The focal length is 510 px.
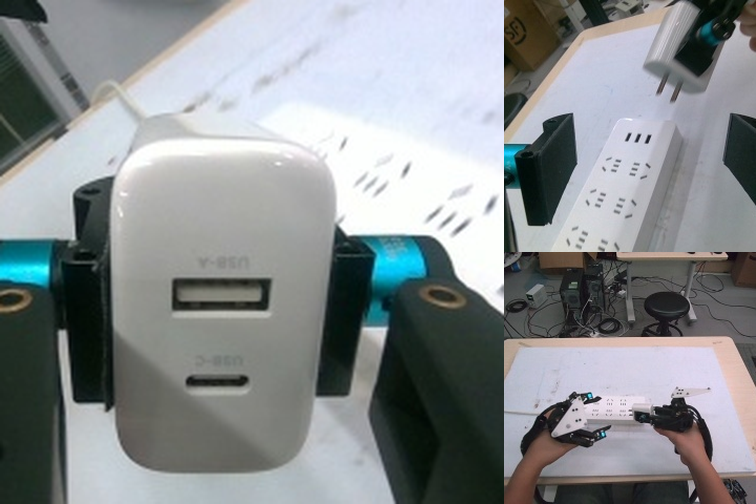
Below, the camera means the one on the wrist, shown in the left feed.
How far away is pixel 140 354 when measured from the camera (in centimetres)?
8.3

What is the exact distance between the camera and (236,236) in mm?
80

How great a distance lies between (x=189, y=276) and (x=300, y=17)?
467mm

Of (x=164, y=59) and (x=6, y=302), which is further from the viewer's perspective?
(x=164, y=59)

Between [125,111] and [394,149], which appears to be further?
[125,111]

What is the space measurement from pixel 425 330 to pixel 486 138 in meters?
0.23

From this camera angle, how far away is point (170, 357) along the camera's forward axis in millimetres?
84

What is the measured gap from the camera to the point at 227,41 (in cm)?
52.7

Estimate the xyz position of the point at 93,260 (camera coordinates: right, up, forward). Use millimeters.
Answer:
(-27, -1, 83)

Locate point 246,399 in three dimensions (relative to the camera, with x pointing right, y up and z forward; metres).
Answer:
(-0.001, -0.025, 0.088)

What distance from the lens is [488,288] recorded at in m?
0.19

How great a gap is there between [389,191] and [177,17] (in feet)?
6.66

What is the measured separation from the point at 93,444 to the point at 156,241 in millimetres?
194

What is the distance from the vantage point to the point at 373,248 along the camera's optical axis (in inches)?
3.82

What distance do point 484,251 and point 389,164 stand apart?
6.9 centimetres

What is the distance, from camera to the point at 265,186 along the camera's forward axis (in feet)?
0.26

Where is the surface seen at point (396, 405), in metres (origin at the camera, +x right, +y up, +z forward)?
(0.021, -0.023, 0.082)

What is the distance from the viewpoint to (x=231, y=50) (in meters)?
0.51

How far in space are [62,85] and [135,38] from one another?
1.173ft

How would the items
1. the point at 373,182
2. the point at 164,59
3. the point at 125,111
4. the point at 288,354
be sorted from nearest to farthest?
the point at 288,354, the point at 373,182, the point at 125,111, the point at 164,59

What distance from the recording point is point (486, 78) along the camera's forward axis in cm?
31.4

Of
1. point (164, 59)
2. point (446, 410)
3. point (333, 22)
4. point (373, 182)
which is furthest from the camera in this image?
point (164, 59)
